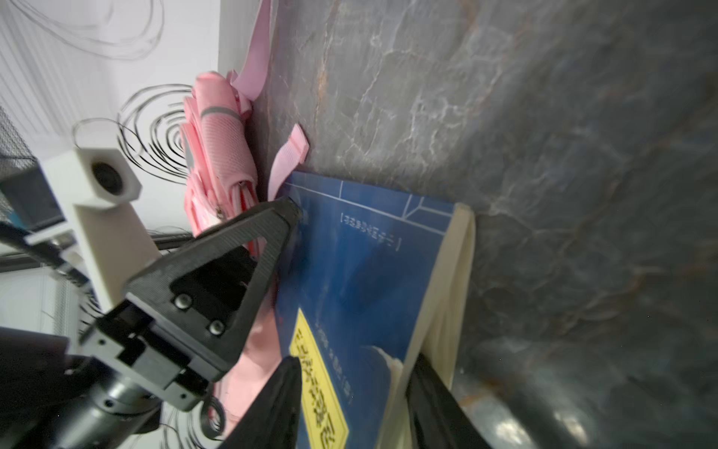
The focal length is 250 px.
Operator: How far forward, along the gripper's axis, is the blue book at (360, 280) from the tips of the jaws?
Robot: 2.3 centimetres in the pointing direction.
